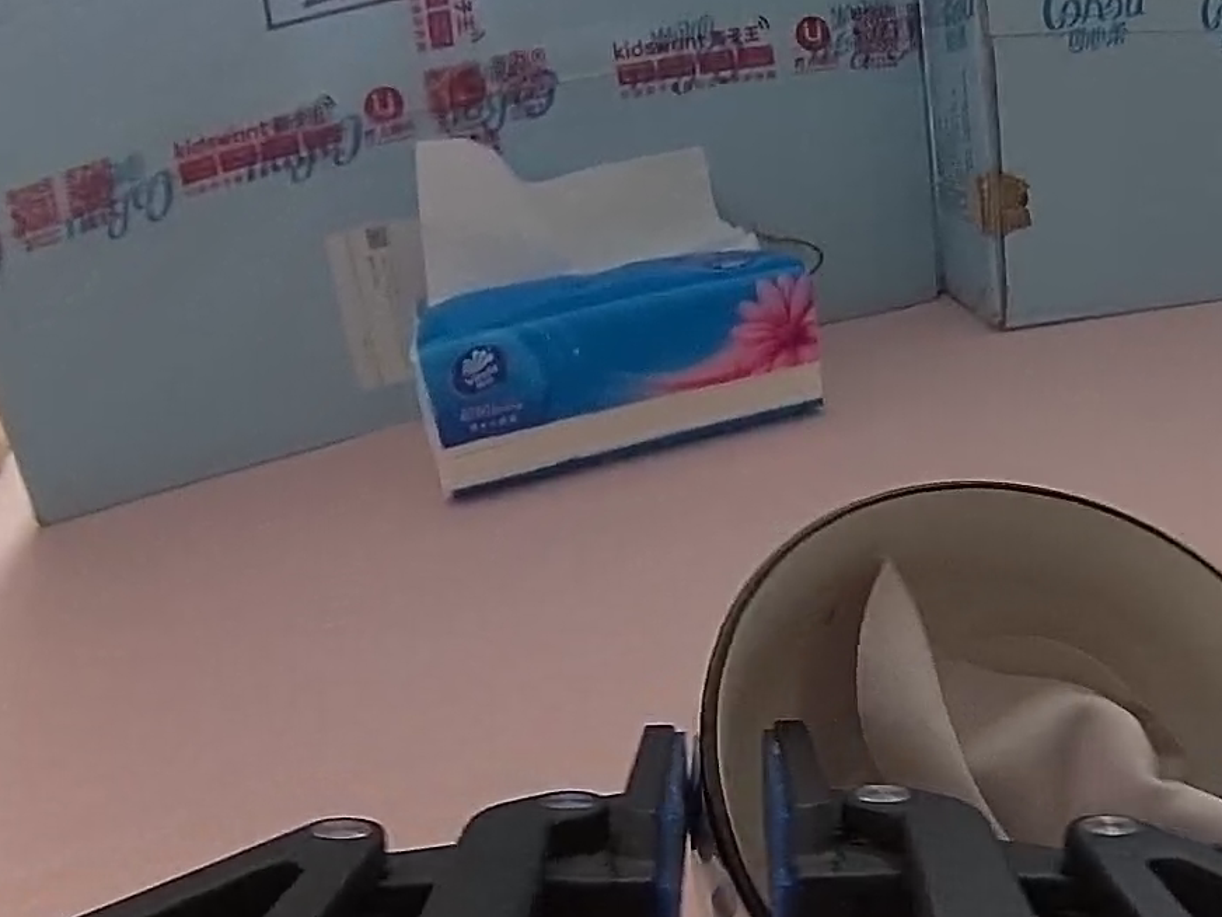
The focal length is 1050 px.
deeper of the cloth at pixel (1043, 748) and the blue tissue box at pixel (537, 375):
the blue tissue box
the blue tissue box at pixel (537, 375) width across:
7.0 cm
